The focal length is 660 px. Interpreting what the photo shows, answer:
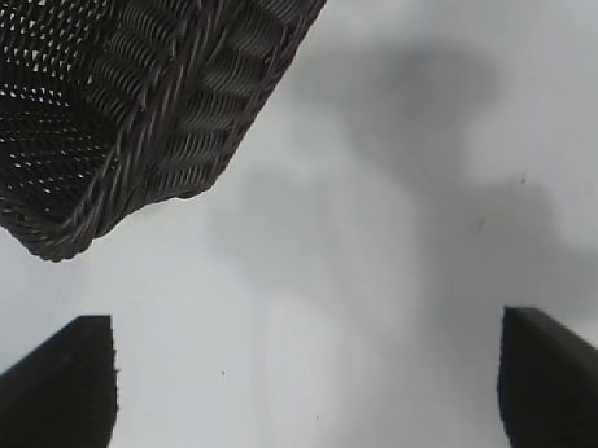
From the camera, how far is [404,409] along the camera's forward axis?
11.50 inches

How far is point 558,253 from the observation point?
25.9 cm

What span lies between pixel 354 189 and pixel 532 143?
81 millimetres

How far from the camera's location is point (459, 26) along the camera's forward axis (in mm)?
282

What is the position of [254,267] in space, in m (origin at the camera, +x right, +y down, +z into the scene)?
(-0.022, 0.022, 0.340)

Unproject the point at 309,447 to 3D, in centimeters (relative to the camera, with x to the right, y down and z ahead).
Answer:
(0.5, 10.6, 32.3)

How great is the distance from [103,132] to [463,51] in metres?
0.213

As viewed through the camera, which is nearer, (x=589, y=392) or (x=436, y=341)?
(x=589, y=392)

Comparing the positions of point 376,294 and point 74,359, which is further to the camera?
point 376,294

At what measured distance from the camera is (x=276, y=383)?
336 mm

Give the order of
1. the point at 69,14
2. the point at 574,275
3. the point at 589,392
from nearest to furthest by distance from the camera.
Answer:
1. the point at 589,392
2. the point at 574,275
3. the point at 69,14

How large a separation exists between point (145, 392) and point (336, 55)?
0.220m

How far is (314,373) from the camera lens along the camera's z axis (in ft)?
1.052

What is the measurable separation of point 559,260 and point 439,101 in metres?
0.083

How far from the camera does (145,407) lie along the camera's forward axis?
38.7 centimetres

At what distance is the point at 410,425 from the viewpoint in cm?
29.0

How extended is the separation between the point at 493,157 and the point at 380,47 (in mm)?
74

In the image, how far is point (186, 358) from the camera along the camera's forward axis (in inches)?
14.60

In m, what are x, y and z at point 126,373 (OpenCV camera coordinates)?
(-0.101, 0.087, 0.395)

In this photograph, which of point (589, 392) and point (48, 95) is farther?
point (48, 95)

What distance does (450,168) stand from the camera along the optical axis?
0.927ft

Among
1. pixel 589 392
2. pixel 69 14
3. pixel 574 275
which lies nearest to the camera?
pixel 589 392
